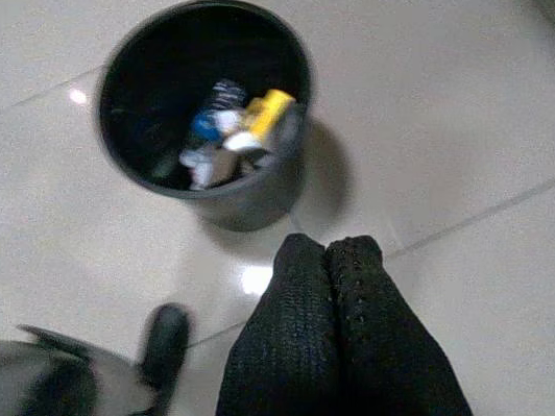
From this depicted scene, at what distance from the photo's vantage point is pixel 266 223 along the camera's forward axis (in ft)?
2.108

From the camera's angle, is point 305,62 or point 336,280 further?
point 305,62

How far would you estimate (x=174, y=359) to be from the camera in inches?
22.51

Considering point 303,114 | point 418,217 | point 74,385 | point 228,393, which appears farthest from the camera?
point 418,217

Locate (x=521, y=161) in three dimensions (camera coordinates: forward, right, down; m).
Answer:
(0.637, 0.379, -0.073)

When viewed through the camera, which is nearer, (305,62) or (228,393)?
(228,393)

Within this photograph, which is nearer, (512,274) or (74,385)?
(74,385)

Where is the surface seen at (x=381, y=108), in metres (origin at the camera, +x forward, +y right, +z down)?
(0.688, 0.171, -0.163)

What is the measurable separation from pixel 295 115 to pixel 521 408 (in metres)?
0.499

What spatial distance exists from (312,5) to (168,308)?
57.1 cm

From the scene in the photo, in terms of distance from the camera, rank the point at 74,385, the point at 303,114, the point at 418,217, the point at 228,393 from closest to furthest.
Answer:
the point at 228,393
the point at 74,385
the point at 303,114
the point at 418,217

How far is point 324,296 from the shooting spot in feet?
0.231

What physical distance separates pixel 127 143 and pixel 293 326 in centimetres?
50.9

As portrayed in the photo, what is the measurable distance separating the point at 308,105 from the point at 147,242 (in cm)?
37.2

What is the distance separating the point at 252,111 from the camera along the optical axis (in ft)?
1.891

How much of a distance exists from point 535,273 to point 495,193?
0.131 metres

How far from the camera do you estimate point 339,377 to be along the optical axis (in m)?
0.061

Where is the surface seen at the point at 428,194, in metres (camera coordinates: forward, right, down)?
(0.643, 0.234, -0.021)

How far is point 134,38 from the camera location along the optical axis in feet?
1.686

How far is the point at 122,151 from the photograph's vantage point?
49.9cm

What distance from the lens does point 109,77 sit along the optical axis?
0.507 m

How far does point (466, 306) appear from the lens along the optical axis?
59.5cm

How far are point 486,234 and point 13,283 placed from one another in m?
0.753
